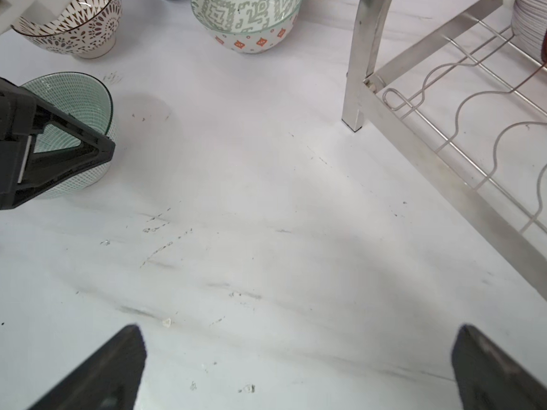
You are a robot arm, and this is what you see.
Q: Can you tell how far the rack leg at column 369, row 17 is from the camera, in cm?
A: 19.6 cm
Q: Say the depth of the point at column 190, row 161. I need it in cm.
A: 30.8 cm
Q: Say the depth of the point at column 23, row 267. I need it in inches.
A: 11.4 in
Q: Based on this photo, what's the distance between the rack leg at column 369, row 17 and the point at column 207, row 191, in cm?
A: 19.0 cm
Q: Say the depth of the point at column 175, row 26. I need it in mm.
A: 381 mm
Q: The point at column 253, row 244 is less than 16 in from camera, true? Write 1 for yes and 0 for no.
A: 1
